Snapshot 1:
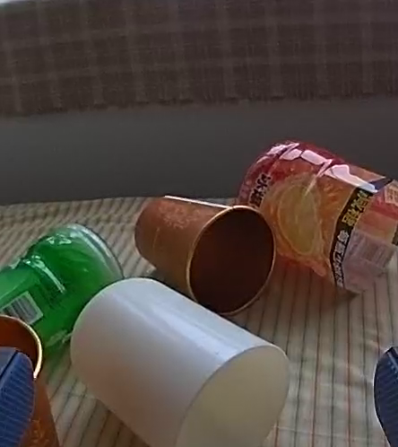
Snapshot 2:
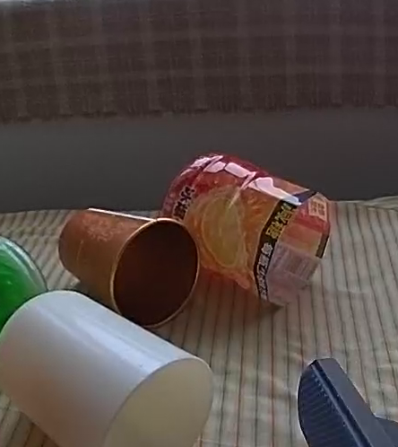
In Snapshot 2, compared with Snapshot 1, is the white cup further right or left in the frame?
Left
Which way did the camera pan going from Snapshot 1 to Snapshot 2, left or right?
Right
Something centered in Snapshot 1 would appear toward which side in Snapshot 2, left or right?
Left
